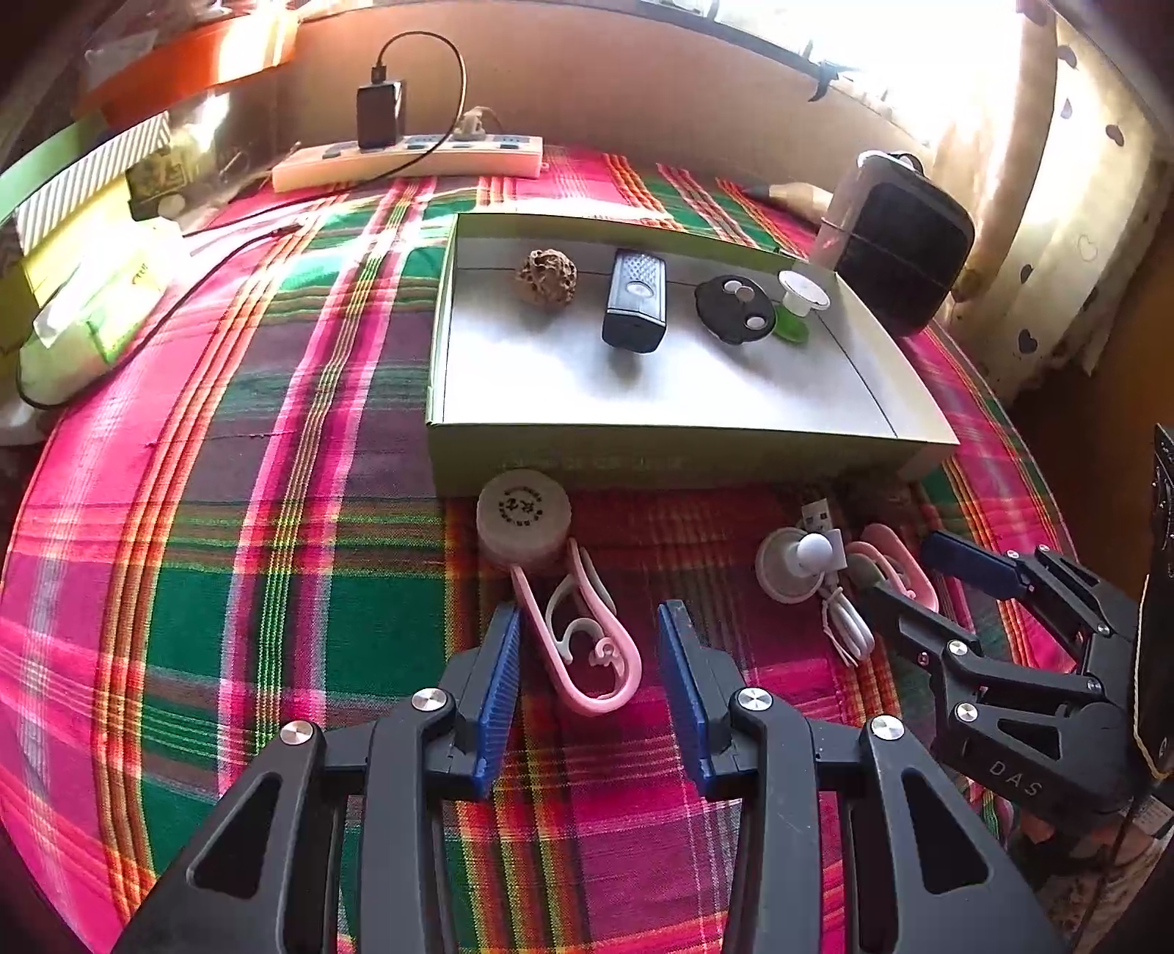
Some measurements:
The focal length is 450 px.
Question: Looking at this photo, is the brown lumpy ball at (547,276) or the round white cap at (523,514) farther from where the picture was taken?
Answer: brown lumpy ball

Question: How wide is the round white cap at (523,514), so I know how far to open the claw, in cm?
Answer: 2.6

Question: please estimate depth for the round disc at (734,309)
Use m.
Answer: 0.210

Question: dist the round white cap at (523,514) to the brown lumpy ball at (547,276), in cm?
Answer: 12.0

